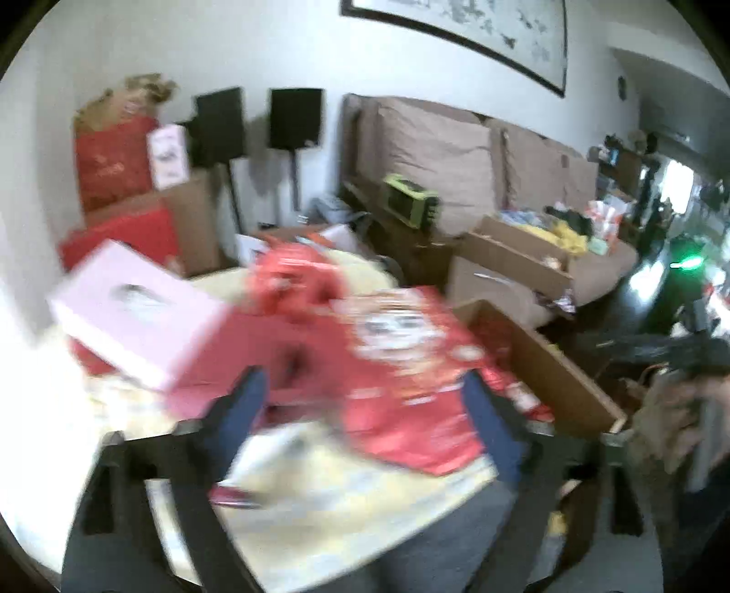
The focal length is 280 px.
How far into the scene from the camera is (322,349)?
0.696 ft

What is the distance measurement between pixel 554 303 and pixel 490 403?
33.56 inches

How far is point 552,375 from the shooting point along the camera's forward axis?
0.400 meters

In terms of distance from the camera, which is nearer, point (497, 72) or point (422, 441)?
point (422, 441)

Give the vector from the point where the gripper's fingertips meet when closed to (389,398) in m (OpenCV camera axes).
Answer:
(0.020, 0.045, 0.071)

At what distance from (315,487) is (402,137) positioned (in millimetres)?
965

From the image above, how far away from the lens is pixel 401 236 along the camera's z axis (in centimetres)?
61.3

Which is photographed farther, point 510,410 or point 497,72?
point 497,72

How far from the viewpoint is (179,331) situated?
0.226m

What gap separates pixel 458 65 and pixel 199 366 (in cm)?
154.7

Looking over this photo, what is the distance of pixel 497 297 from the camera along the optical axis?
70.7cm

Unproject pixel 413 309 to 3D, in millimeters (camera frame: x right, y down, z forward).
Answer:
(52, 16, 288)

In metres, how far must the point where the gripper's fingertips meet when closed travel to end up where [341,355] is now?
0.096

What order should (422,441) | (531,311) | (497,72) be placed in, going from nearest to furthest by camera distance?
(422,441) → (531,311) → (497,72)

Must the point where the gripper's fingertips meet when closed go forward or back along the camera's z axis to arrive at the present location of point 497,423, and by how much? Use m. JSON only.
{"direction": "back", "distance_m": 0.054}

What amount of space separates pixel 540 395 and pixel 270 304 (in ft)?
1.611

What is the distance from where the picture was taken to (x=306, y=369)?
0.194 metres

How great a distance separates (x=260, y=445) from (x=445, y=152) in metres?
1.026

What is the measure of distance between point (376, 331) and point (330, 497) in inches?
5.90

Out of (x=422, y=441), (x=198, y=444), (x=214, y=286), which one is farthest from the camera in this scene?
(x=214, y=286)

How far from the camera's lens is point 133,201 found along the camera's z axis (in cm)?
49.6

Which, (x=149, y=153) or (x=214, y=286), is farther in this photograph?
(x=149, y=153)

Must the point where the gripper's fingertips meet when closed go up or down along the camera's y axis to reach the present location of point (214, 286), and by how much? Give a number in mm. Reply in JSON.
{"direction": "up", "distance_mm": 45}

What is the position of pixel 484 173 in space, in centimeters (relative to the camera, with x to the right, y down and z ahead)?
(49.7, -49.3, 100.4)

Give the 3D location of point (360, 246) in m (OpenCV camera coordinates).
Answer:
(-0.008, -0.142, 0.835)

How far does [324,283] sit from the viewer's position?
0.854 feet

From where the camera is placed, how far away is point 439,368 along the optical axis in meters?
0.238
